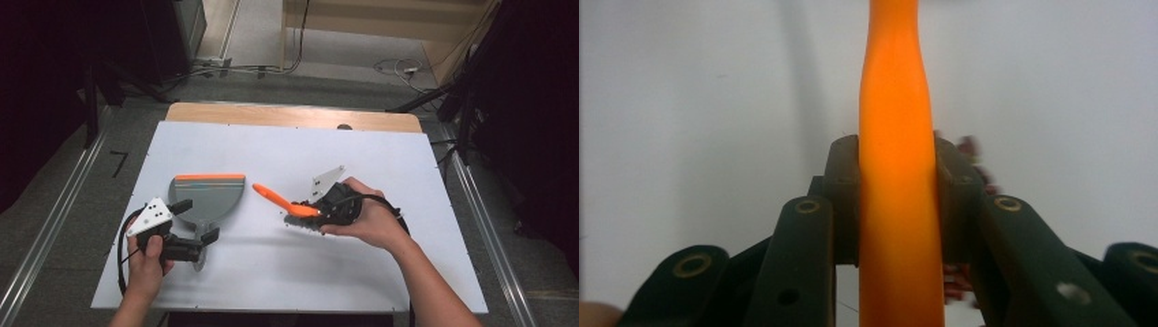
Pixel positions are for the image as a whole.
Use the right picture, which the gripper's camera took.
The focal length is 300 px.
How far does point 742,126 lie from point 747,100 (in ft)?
0.06

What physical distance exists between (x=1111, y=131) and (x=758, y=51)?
25.5cm

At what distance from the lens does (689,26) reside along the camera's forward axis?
0.665 ft

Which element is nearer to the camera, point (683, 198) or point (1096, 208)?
point (683, 198)

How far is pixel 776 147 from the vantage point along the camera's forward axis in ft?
0.61

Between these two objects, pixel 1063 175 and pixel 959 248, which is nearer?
pixel 959 248

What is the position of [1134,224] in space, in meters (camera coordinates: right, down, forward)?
(0.176, 0.041, 0.196)

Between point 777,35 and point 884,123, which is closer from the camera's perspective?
point 884,123

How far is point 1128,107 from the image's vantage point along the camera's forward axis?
217mm

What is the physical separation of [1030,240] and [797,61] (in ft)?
0.61

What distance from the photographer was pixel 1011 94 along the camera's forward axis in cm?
21.1

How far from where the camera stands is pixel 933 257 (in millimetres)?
76

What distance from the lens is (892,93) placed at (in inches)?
3.17

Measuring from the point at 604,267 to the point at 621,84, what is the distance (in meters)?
0.11

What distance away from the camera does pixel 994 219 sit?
6.6 cm

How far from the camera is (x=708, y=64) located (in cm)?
19.7

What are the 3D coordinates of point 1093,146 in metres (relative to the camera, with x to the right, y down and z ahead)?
(0.158, -0.012, 0.207)

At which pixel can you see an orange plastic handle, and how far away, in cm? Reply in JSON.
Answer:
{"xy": [896, 205], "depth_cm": 7.7}
